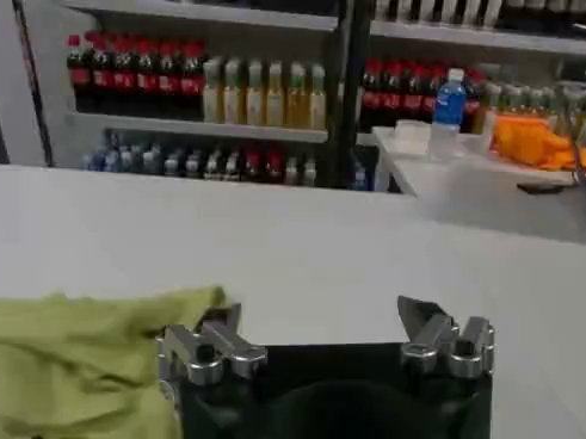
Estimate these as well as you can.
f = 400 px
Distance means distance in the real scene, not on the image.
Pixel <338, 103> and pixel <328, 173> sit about 25.5 cm from each other.
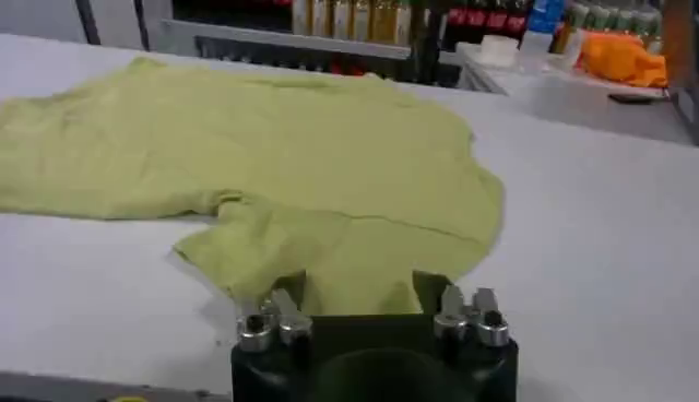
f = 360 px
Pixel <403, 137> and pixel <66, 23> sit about 229.1 cm from each other.
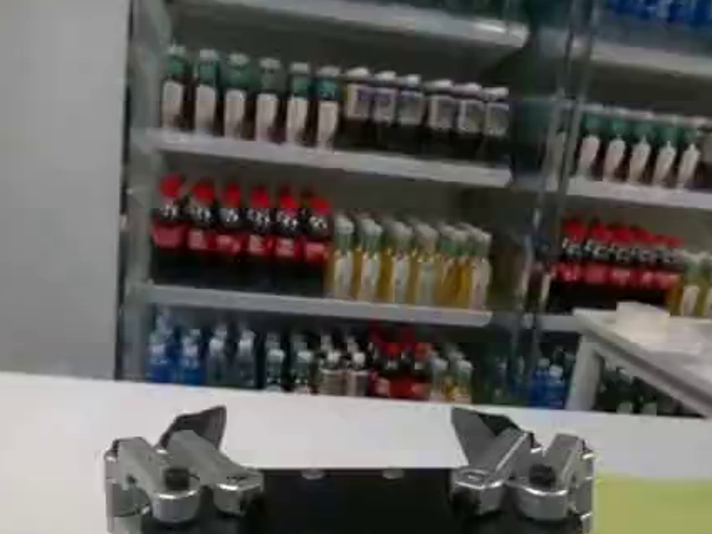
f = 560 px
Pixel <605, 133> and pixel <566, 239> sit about 28.7 cm from each other.
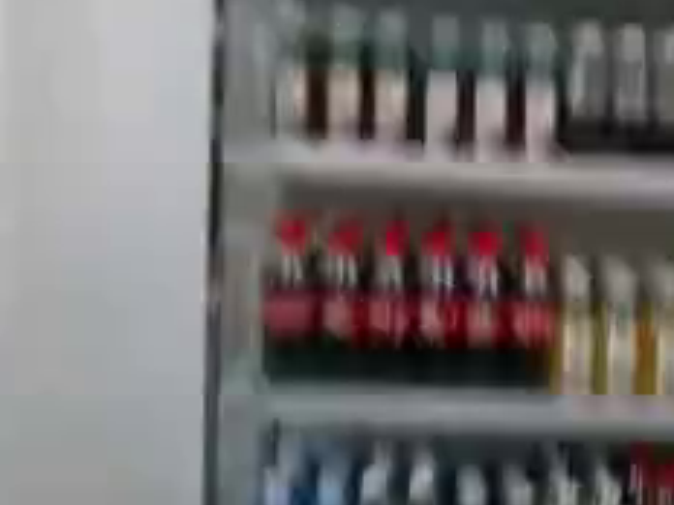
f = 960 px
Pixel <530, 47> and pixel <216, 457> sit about 75.0 cm from each other.
